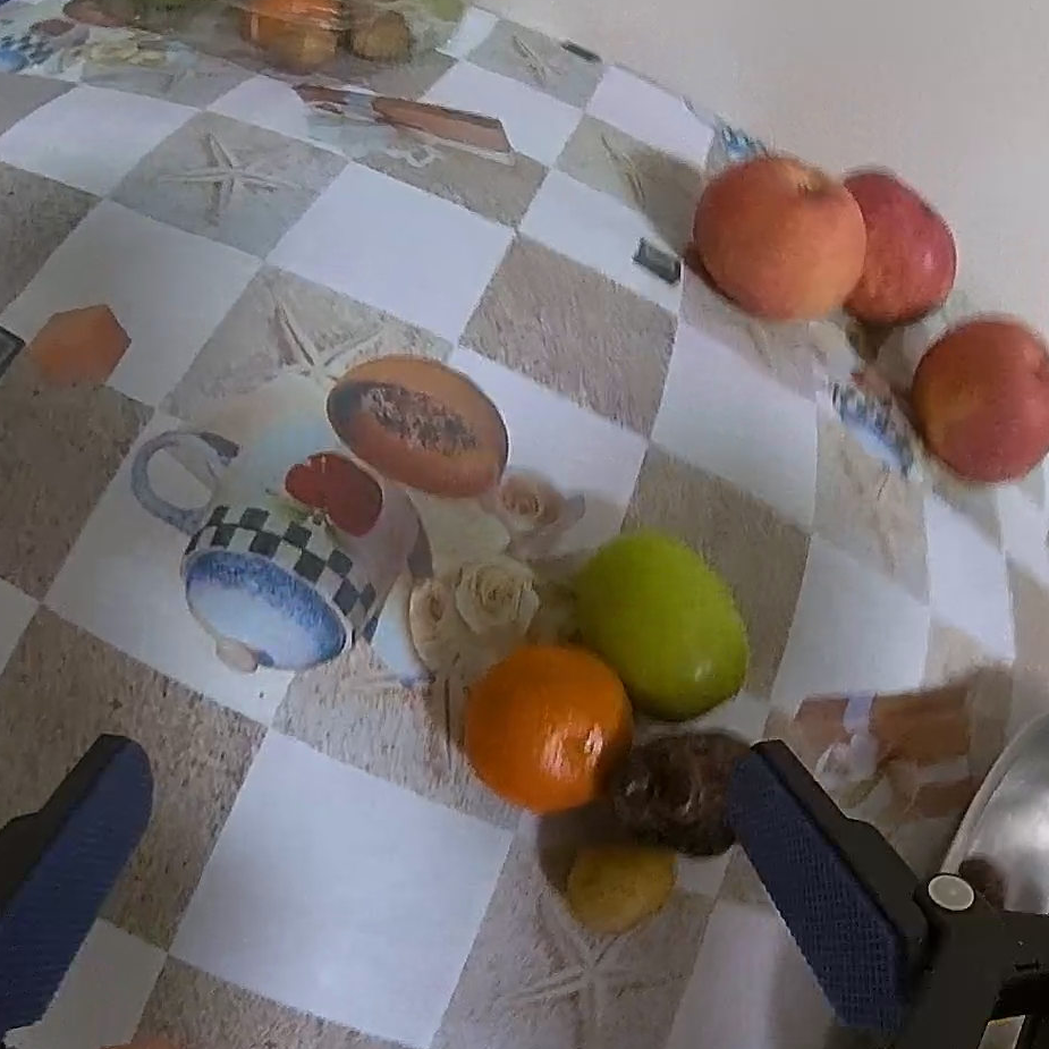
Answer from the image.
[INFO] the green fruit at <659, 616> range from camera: 16 cm
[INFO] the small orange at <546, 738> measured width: 4 cm
